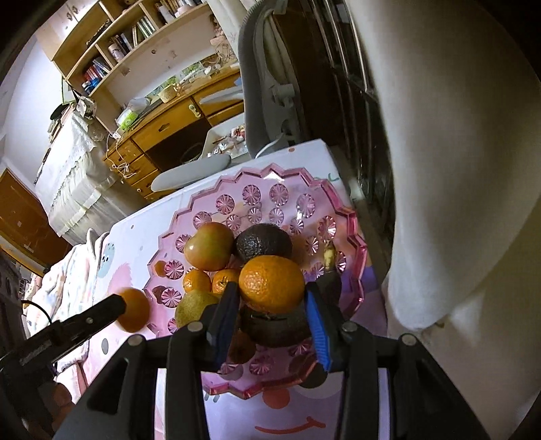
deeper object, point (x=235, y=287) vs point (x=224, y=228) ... Point (x=224, y=228).
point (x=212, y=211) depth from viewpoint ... 30.2cm.
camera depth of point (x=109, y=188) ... 118.4cm.
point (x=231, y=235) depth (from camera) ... 25.4cm.
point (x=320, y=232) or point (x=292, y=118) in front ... Point (x=320, y=232).
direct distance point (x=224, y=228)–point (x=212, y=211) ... 6.6cm.
